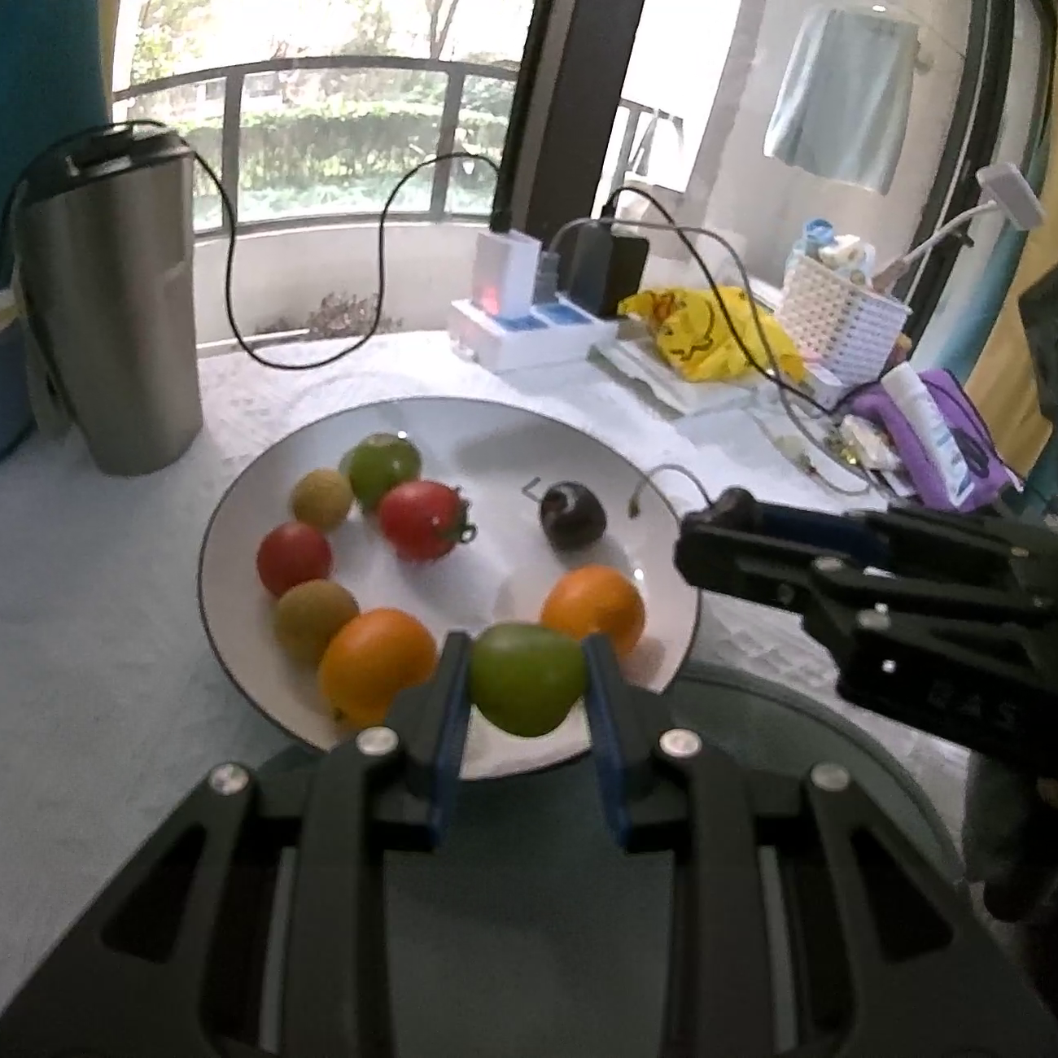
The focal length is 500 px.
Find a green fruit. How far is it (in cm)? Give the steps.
Pixel: (526, 670)
Opposite edges: (524, 737), (530, 624)
Size in pixels = √((530 - 524)² + (737 - 624)²) = 113 px
Actual size ≈ 2.6 cm
Distance from the camera = focal length × actual size / size in pixels = 500 × 2.6 / 113 = 11.5 cm
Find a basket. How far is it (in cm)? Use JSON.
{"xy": [846, 328], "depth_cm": 33.4}
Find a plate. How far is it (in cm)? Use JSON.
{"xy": [476, 446], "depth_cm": 23.2}
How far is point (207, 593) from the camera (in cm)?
13.3
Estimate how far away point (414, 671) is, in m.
0.130
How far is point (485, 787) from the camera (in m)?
0.137
